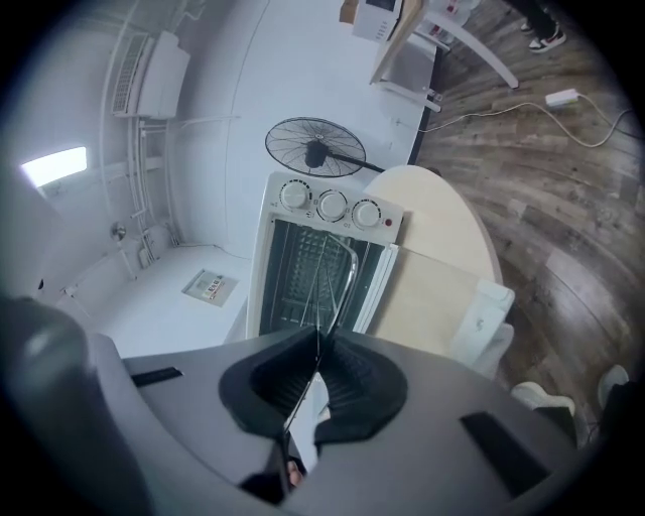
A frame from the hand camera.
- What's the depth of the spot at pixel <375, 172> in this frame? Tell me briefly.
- Estimated at 1.46 m.
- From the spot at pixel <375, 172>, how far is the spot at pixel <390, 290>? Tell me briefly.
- roughly 1.58 m
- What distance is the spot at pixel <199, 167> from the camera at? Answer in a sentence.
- It's 1.49 m away.
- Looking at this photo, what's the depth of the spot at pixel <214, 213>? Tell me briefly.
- 1.81 m from the camera.
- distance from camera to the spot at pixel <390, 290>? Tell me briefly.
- 0.28 m or so.
